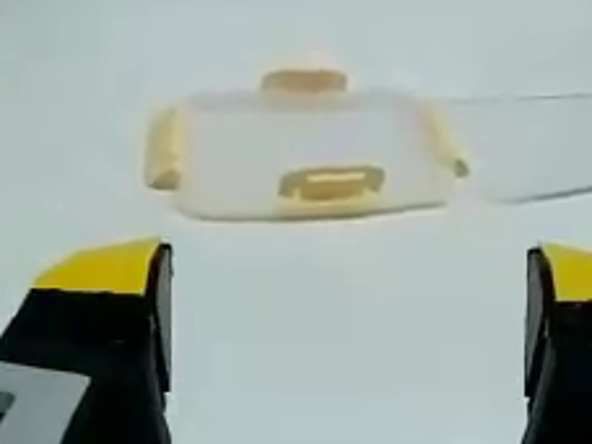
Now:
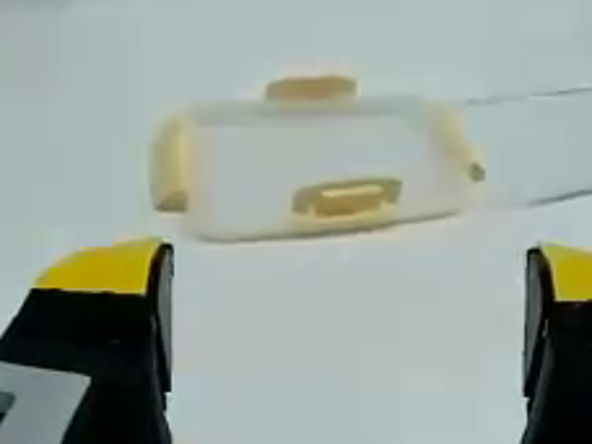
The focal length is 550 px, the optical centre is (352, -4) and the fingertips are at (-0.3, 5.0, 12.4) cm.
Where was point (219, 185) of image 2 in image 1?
[210, 168]
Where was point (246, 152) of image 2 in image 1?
[238, 139]
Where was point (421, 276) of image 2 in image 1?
[402, 262]
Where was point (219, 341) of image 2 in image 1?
[211, 318]
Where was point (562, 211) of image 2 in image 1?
[546, 209]
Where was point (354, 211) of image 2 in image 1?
[338, 197]
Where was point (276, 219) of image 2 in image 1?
[264, 203]
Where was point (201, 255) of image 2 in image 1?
[191, 232]
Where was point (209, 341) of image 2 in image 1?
[201, 316]
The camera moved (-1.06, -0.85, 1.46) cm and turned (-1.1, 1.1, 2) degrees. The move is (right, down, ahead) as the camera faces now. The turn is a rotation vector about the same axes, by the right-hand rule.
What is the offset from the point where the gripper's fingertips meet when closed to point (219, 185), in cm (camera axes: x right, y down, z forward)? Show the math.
In image 1: (210, 168)
Lens distortion: noticeable, but triangulation still works here
Without the rotation = (210, 168) rotated by (1.1, -1.1, -2) degrees = (205, 162)
Shift in y = 162 - 185 = -23 px
Pixels from centre = 162 - (-4) = 166 px
Depth = (focal length * move down - pixels from centre * move ahead) / shift = (550 * (-0.85) - 166 * 1.46) / (-23) = (-467.5 - 242.36) / (-23) = -709.86 / (-23) = 30.9 cm
Right of the camera: about -8.0 cm
Down from the camera: about 11.4 cm
From the fingertips = (right, down, depth) - fingertips = (-8.0, 11.4, 30.9) - (-0.3, 5.0, 12.4) = (-7.7, 6.4, 18.5) cm
Would the fingertips close on that exact spot? no
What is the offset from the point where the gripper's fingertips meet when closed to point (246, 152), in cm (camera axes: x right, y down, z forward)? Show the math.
In image 1: (238, 139)
Lens distortion: small
Without the rotation = (238, 139) rotated by (1.1, -1.1, -2) degrees = (232, 132)
Shift in y = 132 - 152 = -20 px
Pixels from centre = 132 - (-4) = 136 px
Depth = (focal length * move down - pixels from centre * move ahead) / shift = (550 * (-0.85) - 136 * 1.46) / (-20) = (-467.5 - 198.56) / (-20) = -666.06 / (-20) = 33.3 cm
Right of the camera: about -6.7 cm
Down from the camera: about 9.9 cm
From the fingertips = (right, down, depth) - fingertips = (-6.7, 9.9, 33.3) - (-0.3, 5.0, 12.4) = (-6.4, 4.9, 20.9) cm
Would the fingertips close on that exact spot? no
